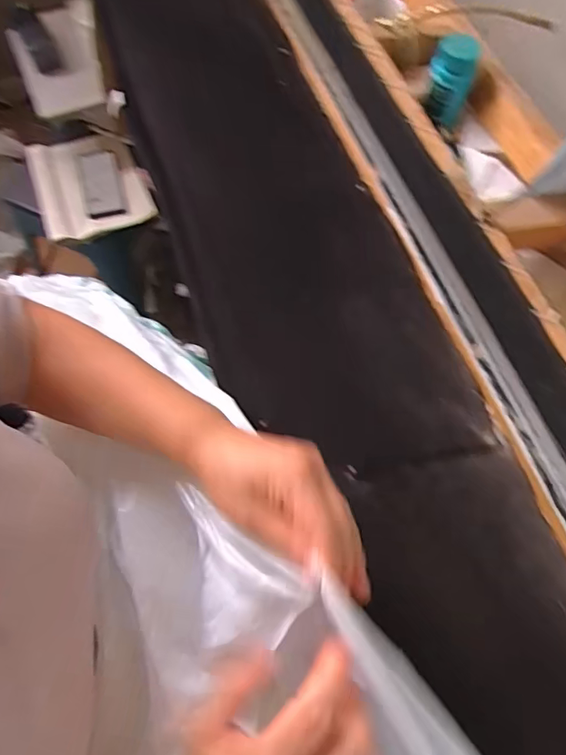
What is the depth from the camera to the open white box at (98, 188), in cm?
100.6
